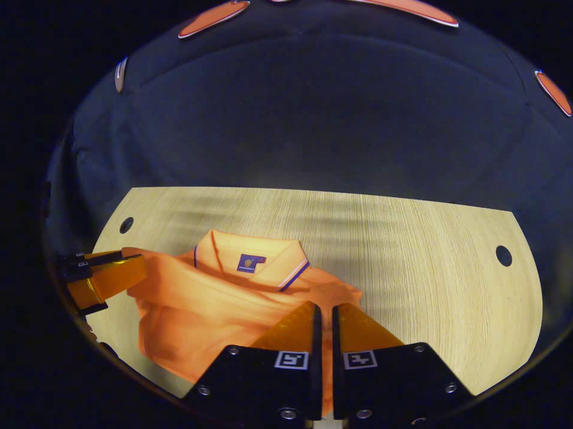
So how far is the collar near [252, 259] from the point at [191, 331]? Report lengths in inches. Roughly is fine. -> approximately 6 inches
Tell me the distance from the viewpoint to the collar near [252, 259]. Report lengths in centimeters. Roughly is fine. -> approximately 26 centimeters
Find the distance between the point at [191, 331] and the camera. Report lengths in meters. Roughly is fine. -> approximately 0.19 meters
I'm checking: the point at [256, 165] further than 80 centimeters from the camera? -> no
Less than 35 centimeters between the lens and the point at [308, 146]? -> yes
